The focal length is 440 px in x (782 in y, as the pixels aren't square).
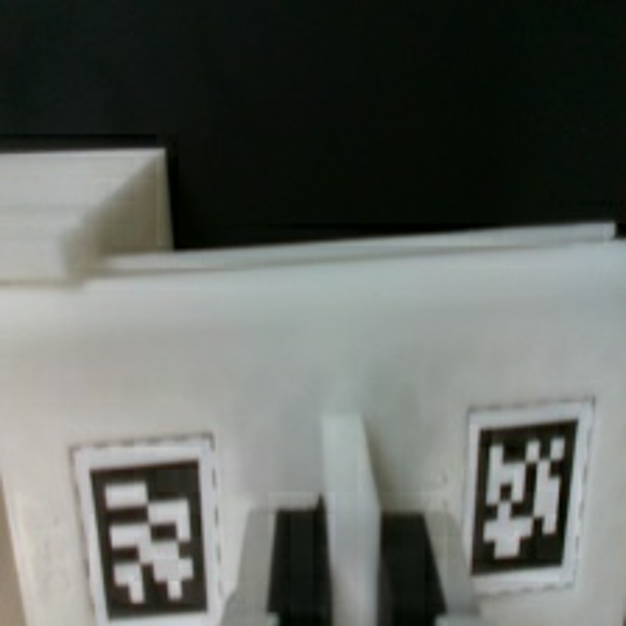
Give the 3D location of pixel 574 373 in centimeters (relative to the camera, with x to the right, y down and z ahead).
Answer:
(6.2, 0.9, 10.8)

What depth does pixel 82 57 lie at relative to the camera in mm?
124

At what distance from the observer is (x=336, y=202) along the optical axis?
133mm

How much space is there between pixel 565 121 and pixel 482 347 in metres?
0.057

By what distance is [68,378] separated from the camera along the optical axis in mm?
100

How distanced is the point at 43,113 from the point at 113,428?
6.1 cm

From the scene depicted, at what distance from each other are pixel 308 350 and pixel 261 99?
1.93 inches

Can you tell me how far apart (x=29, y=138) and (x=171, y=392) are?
67 mm

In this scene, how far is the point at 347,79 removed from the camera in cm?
12.7

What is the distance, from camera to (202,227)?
5.26 inches

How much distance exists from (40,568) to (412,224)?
0.372 feet

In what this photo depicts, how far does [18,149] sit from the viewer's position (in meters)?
0.128

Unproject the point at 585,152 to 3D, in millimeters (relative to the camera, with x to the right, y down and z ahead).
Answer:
(80, -26, 133)

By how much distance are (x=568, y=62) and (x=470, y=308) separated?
0.060 m

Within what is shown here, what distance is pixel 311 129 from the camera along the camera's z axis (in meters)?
0.129

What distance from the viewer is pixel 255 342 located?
10.1 cm

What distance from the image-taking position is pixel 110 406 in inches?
4.02

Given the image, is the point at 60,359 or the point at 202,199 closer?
the point at 60,359

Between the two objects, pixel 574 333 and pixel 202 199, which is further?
pixel 202 199

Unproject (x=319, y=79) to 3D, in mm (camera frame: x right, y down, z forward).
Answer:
(1, -37, 127)
